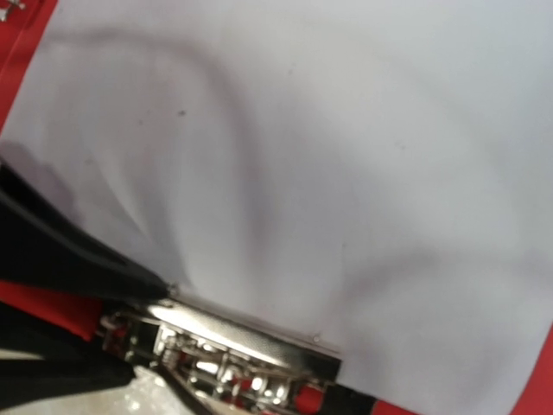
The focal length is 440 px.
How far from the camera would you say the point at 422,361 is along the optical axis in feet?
0.449

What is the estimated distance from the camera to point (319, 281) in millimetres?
147

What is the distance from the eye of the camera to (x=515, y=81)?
5.81 inches

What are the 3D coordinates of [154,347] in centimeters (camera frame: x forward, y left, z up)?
(14.2, 4.0, -4.7)

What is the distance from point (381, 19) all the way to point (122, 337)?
0.496 feet

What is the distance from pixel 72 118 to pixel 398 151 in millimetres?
133

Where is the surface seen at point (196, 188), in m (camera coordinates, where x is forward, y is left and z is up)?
(0.161, 0.028, 0.007)

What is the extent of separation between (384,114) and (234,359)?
10.0cm

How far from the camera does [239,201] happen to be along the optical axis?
15.7 centimetres

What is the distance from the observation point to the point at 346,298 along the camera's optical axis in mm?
145

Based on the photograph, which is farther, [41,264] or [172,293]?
[172,293]

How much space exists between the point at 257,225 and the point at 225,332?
39mm

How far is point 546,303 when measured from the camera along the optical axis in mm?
133

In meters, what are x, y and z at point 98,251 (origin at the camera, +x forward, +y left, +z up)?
(0.133, 0.054, -0.014)

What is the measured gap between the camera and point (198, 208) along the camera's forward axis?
0.521 ft

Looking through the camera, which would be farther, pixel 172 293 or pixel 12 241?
pixel 172 293

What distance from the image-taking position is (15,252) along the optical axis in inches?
3.70

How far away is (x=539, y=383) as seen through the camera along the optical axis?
0.128 meters

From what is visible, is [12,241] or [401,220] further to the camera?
[401,220]

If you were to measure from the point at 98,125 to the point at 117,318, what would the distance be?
0.079 m

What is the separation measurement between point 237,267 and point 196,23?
101 millimetres
